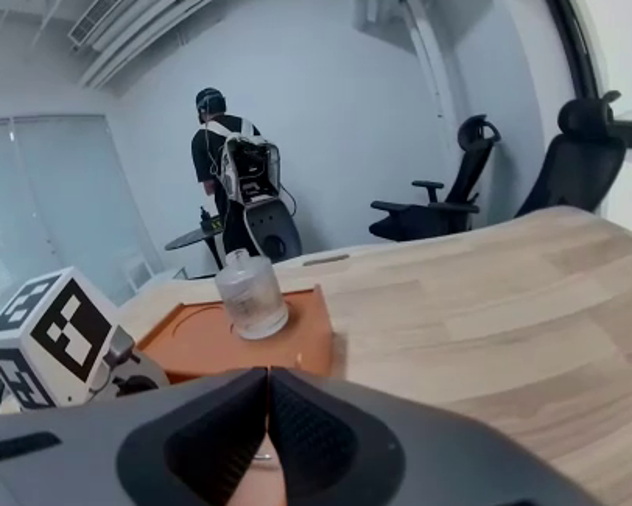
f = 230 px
Identify the one closer to the camera: the spot at pixel (414, 329) or the spot at pixel (201, 64). Format: JSON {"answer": "spot at pixel (414, 329)"}
Depth to the spot at pixel (319, 130), please. I need it in millimetres. Roughly is fine. Format: JSON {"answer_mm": 1710}
Along the viewing direction, how far away is the spot at pixel (106, 332)? I need it in millimetres. Roughly is fine. Format: JSON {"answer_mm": 130}
The spot at pixel (262, 262) — depth? I need it in millimetres. Roughly is fine. Format: JSON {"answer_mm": 249}
Measure how far the spot at pixel (162, 176) and the spot at pixel (414, 329) are from each other. I need it in millimetres. Roughly is fine. Format: JSON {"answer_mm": 2635}
Is it more than 4000 mm from the camera to the spot at pixel (162, 176)? Format: JSON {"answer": false}
quick q: the spot at pixel (481, 312) under 700 mm from the cam? Format: JSON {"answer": true}
